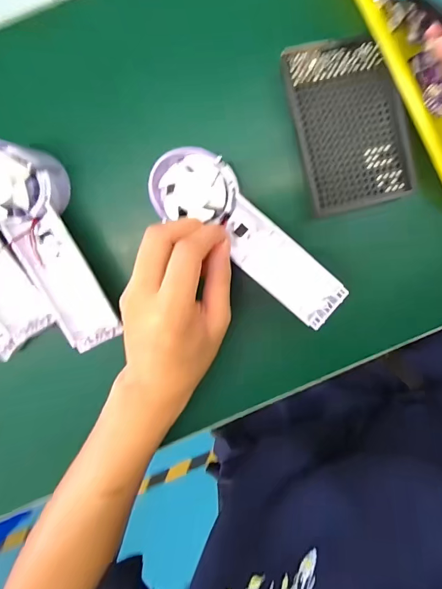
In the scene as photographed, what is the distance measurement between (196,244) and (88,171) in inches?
7.75

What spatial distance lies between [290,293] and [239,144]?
29.8 centimetres

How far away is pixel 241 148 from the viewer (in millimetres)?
482

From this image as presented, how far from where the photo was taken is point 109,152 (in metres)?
0.376

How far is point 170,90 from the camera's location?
408mm

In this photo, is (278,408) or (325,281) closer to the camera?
(325,281)

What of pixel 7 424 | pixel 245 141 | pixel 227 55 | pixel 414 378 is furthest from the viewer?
pixel 7 424

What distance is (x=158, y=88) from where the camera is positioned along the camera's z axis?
39.9 cm

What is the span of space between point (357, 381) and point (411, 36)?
1.199 ft

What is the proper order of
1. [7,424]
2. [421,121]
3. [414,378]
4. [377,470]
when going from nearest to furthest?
[421,121]
[377,470]
[414,378]
[7,424]

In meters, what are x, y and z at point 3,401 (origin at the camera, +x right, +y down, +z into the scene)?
(-0.526, 0.243, 1.036)

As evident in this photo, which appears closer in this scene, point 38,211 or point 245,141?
point 38,211

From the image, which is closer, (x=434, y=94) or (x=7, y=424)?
(x=434, y=94)

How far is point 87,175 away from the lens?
358 millimetres

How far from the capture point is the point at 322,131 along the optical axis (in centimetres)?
26.7

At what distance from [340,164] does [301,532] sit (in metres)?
0.282

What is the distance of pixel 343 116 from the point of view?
26.2cm

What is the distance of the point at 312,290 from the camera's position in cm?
27.8

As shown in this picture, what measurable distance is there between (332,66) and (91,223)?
26.0 centimetres

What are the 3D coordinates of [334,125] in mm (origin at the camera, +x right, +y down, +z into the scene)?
(98, -147, 265)

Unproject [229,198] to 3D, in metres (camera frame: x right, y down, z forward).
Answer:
(0.009, -0.080, 0.270)

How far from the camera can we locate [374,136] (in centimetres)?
26.2

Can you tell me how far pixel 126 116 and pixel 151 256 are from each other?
24.0 centimetres
